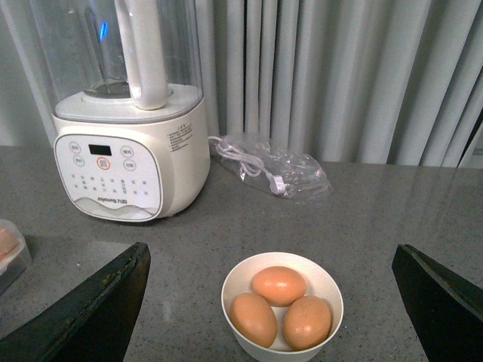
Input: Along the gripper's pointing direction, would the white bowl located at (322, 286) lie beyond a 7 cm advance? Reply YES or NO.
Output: YES
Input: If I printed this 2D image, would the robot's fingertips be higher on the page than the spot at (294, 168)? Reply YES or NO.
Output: NO
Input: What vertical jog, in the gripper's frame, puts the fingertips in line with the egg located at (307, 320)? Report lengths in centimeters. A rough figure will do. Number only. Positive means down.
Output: 18
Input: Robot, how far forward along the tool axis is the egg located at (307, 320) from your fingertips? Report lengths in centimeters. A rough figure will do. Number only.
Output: 10
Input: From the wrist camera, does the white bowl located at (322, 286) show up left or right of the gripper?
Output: right
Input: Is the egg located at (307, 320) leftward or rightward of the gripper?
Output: right
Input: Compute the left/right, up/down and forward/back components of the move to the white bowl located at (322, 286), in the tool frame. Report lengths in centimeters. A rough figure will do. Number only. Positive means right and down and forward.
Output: [8, 18, 15]
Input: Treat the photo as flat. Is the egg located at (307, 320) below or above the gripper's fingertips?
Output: below
